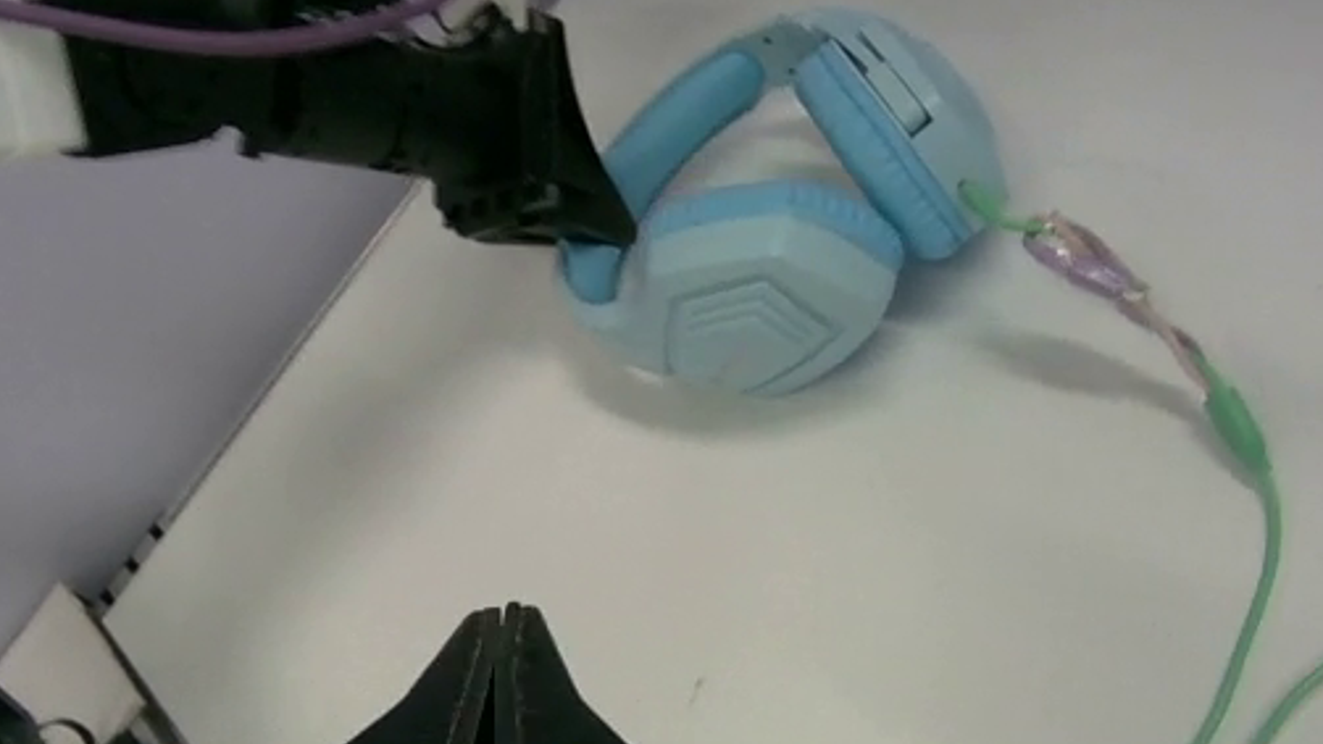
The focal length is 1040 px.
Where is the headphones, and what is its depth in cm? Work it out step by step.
Position in the image: (750, 290)
Edges: (619, 353), (934, 51)
Size in pixels = √((934 − 619)² + (353 − 51)²) = 436 px
Physical size ≈ 17.8 cm
Depth = focal length × physical size ÷ size in pixels = 1040 × 17.8 ÷ 436 = 42.5 cm
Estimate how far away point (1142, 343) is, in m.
0.379
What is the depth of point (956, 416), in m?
0.410
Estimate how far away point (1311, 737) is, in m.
0.293
